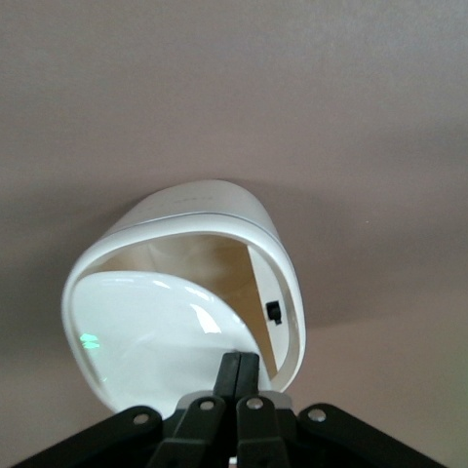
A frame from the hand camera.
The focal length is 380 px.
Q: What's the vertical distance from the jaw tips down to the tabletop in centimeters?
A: The drop is 18.1 cm.
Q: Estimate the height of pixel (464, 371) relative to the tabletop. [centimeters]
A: Its height is 0.0 cm.
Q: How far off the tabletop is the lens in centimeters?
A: It's 30.9 cm up.
